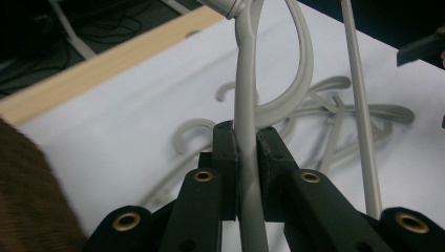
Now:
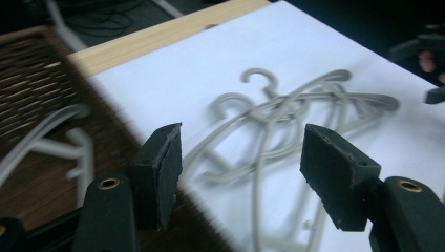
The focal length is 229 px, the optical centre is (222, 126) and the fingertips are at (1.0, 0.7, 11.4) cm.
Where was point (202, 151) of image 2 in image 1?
[154, 196]
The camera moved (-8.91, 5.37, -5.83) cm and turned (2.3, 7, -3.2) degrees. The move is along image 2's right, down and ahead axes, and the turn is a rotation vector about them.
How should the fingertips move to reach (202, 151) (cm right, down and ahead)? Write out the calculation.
Match in image 1: (154, 196)
Lens distortion: small
Without the rotation = (154, 196) rotated by (-2.3, -7, 3.2) degrees = (117, 205)
Shift in x = 117 - 202 = -85 px
Pixels from centre = 117 - 222 = -105 px
Depth = (focal length · move right - pixels from centre · move ahead) / shift = (229 · (-8.91) - (-105) · (-5.83)) / (-85) = (-2040.39 - 612.15) / (-85) = -2652.54 / (-85) = 31.2 cm
Right of the camera = (x - centre x) · depth / focal length = (202 - 222) · 31.2 / 229 = -2.7 cm
Down from the camera = (y - centre y) · depth / focal length = (151 - 126) · 31.2 / 229 = 3.4 cm
From the fingertips = (right, down, depth) - fingertips = (-2.7, 3.4, 31.2) - (1.0, 0.7, 11.4) = (-3.7, 2.7, 19.8) cm
Is that point where the fingertips would close? no
